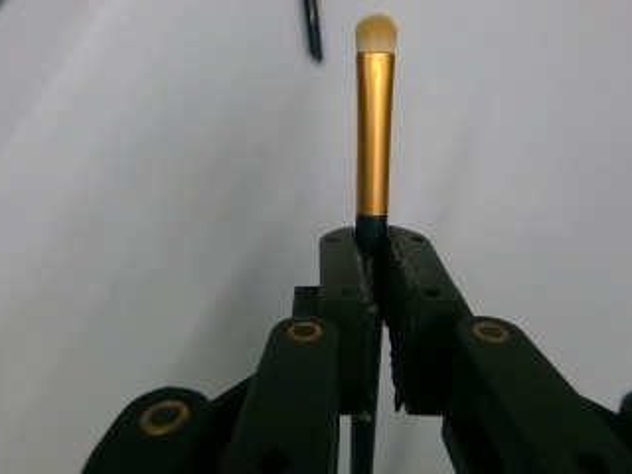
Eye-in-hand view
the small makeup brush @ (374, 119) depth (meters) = 0.083
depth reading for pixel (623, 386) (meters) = 0.151
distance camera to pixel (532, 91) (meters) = 0.164
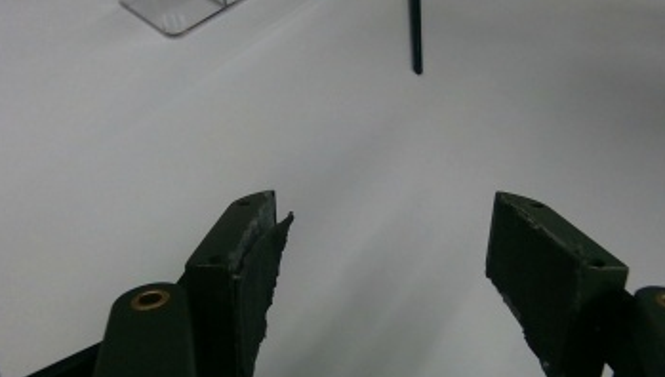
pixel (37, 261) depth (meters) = 0.182
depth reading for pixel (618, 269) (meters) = 0.066
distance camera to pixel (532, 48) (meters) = 0.269
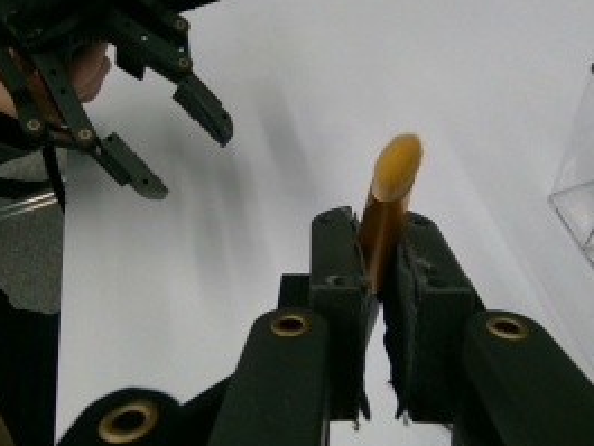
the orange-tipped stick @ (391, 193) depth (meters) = 0.081
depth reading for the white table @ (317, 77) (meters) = 0.402
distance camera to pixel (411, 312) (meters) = 0.078
